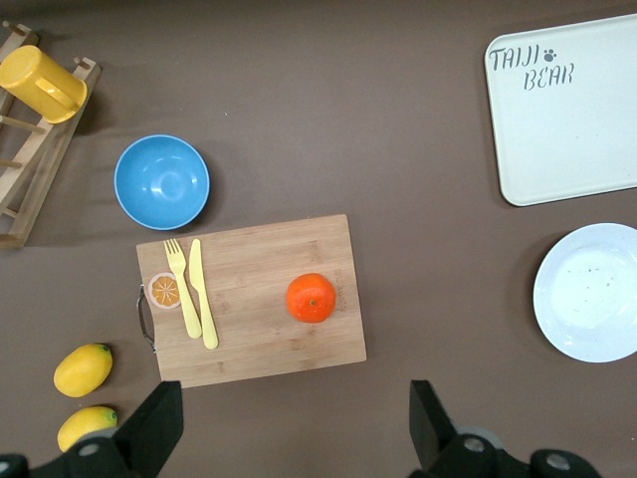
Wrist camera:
Can I get the width of the orange at (311, 298)? A rough figure will do.
=> 7 centimeters
Depth of the orange at (311, 298) from the viewer? A rough figure will do.
=> 55 centimeters
